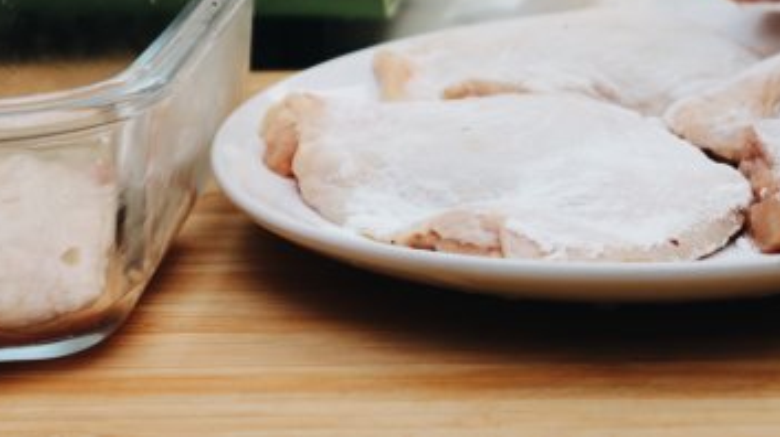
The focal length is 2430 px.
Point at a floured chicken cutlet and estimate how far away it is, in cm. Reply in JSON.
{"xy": [507, 175], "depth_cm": 73.6}
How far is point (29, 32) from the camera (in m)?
0.809
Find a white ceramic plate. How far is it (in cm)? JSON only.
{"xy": [657, 276], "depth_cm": 68.5}
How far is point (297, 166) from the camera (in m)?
0.758
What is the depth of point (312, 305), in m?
0.737
